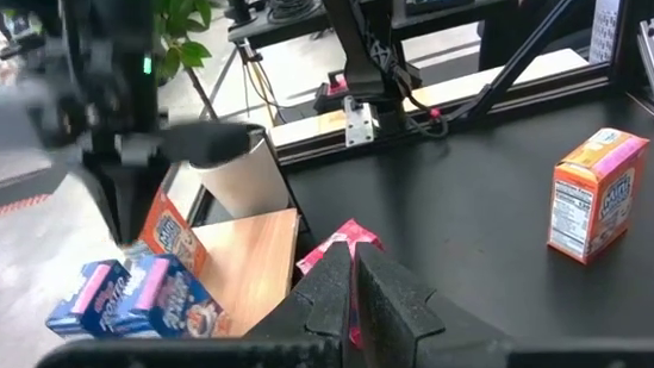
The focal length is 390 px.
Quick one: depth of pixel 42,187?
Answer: about 315.9 cm
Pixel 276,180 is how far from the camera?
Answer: about 56.7 cm
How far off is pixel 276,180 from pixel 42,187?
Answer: about 348.5 cm
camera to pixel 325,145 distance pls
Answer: about 72.7 cm
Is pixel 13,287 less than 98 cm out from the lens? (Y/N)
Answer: N
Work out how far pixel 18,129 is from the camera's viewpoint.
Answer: about 20.5 cm
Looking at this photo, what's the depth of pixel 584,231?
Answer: about 38.3 cm
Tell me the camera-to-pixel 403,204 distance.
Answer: about 56.2 cm
